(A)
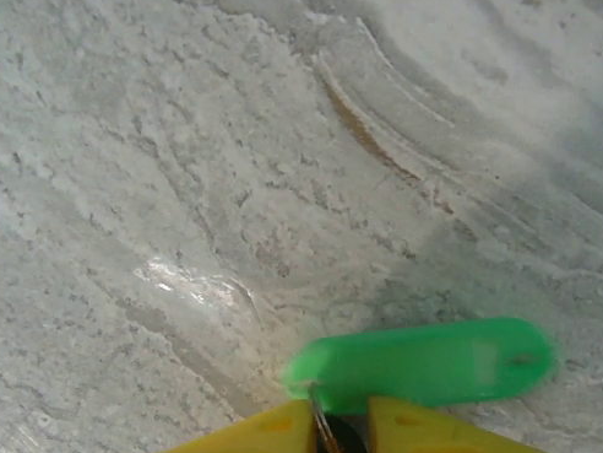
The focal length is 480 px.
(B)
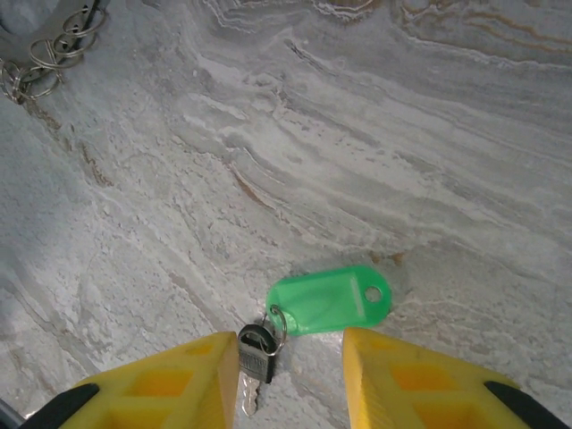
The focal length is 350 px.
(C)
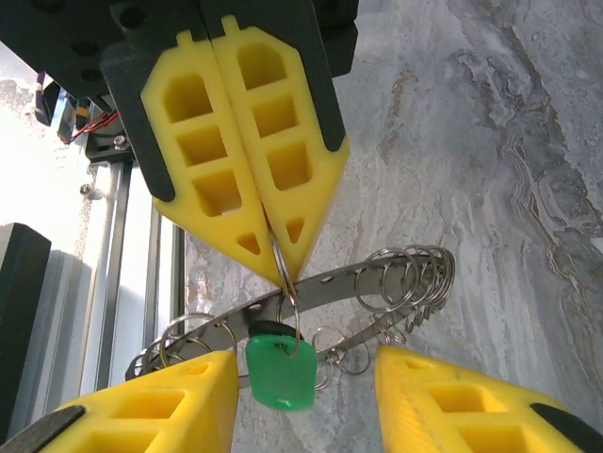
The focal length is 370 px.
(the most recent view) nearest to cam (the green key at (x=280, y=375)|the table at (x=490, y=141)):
The green key
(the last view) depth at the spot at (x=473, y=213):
269 millimeters
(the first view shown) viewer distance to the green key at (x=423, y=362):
88 millimeters
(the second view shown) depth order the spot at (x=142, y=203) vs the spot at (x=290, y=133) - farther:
The spot at (x=142, y=203)
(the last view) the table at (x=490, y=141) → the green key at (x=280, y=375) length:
274 millimeters
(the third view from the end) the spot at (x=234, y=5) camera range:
83 millimeters
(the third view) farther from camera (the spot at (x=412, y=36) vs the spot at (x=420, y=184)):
The spot at (x=412, y=36)
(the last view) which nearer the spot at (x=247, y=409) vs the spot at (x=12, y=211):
The spot at (x=247, y=409)
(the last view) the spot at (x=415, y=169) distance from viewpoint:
292 millimeters
